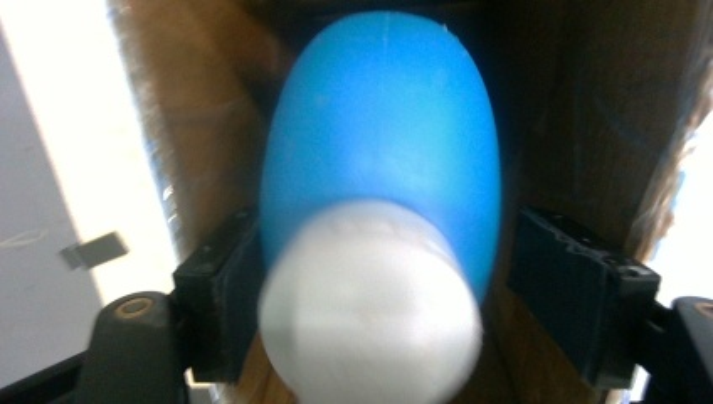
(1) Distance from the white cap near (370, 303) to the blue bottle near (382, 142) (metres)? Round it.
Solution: Approx. 0.03 meters.
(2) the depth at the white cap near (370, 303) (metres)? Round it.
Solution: Approx. 0.06 meters.
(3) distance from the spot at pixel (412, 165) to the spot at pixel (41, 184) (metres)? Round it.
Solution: Approx. 0.32 meters.
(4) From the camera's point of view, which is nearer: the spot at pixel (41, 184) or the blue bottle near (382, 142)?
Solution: The blue bottle near (382, 142).
